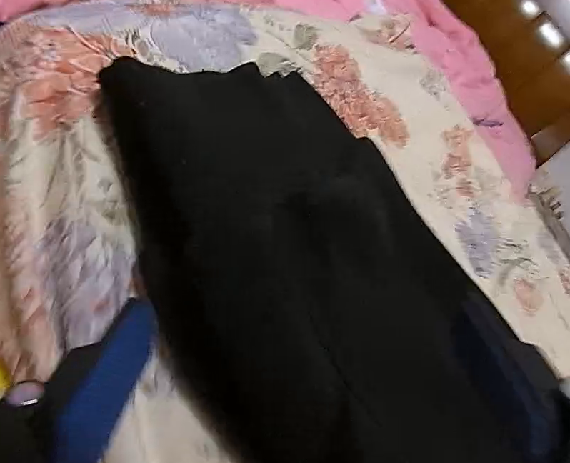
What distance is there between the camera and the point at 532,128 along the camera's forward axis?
57.04 inches

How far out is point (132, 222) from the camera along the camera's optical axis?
144 mm

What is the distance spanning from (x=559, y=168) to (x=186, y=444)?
6.251ft

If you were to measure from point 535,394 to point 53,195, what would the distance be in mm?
146

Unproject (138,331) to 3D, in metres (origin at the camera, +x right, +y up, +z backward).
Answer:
(-0.036, -0.025, -0.101)

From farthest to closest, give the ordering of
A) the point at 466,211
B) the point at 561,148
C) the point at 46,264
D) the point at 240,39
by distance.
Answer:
the point at 561,148 > the point at 466,211 > the point at 240,39 > the point at 46,264

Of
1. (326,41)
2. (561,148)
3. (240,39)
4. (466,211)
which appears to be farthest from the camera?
(561,148)

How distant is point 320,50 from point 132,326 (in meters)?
0.288

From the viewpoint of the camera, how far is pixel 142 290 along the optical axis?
139mm

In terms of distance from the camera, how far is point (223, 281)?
13.5 centimetres

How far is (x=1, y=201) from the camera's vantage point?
0.138 meters

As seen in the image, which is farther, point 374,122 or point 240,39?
point 374,122

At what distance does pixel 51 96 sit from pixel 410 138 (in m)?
0.337

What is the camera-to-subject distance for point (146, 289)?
140 mm

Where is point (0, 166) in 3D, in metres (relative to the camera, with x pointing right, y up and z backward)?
(-0.109, 0.022, -0.142)

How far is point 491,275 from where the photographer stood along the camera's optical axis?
362 mm

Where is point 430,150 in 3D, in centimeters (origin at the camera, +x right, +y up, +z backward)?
(14.7, 8.1, -42.5)

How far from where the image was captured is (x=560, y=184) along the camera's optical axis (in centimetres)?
160.5

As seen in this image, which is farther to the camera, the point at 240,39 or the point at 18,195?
the point at 240,39

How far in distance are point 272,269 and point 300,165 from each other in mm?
54

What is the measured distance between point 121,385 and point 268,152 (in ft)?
0.345

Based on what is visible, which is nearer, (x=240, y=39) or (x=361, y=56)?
(x=240, y=39)

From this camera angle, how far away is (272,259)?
0.141 m
